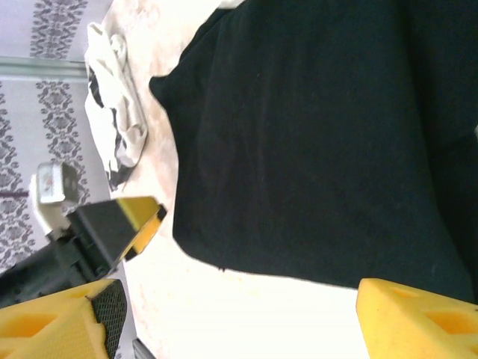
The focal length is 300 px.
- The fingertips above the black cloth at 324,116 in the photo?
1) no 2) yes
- 1) no
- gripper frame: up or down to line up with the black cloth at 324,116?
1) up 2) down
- 1) up
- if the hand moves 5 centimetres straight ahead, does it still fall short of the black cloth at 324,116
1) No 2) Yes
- 2) Yes
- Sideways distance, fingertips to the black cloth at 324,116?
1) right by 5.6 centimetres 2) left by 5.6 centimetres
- 1) right by 5.6 centimetres
